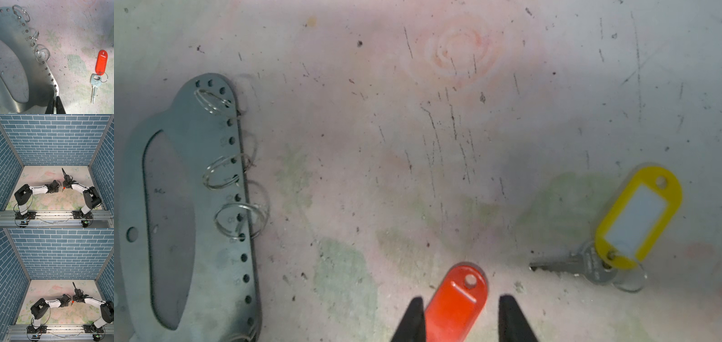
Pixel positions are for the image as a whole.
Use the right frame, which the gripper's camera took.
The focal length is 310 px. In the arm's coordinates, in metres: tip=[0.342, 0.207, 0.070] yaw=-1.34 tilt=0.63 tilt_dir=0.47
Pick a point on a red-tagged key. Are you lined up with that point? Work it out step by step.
Red-tagged key: pixel (456, 316)
Where the gripper would land, going straight down: (474, 265)
Gap right in the picture ≈ -0.009 m
Gap up in the picture ≈ -0.021 m
Picture right, in the arm's axes = (cos(yaw), sin(yaw)) = (cos(-1.34), sin(-1.34)) = (0.229, -0.973)
Picture up, in the arm's axes = (-sin(yaw), cos(yaw)) = (0.973, 0.229)
Move = gap right * picture right + gap up * picture up = -0.009 * (0.229, -0.973) + (-0.021) * (0.973, 0.229) = (-0.022, 0.004) m
Target = tip + move = (0.342, 0.207) + (-0.022, 0.004) = (0.320, 0.211) m
Length of the move = sqrt((-0.022)^2 + 0.004^2) = 0.022 m
Lined up (within 0.02 m)? 0.022 >= 0.02, so no
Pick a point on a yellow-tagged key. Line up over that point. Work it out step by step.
Yellow-tagged key: pixel (633, 224)
Where the gripper would land, going straight down: (474, 265)
Gap right in the picture ≈ 0.074 m
Gap up in the picture ≈ 0.019 m
Picture right, in the arm's axes = (cos(yaw), sin(yaw)) = (cos(-1.34), sin(-1.34)) = (0.229, -0.973)
Picture up, in the arm's axes = (-sin(yaw), cos(yaw)) = (0.973, 0.229)
Move = gap right * picture right + gap up * picture up = 0.074 * (0.229, -0.973) + 0.019 * (0.973, 0.229) = (0.035, -0.068) m
Target = tip + move = (0.342, 0.207) + (0.035, -0.068) = (0.377, 0.139) m
Length of the move = sqrt(0.035^2 + (-0.068)^2) = 0.076 m
Lined up to begin with (within 0.02 m)? 0.076 >= 0.02, so no
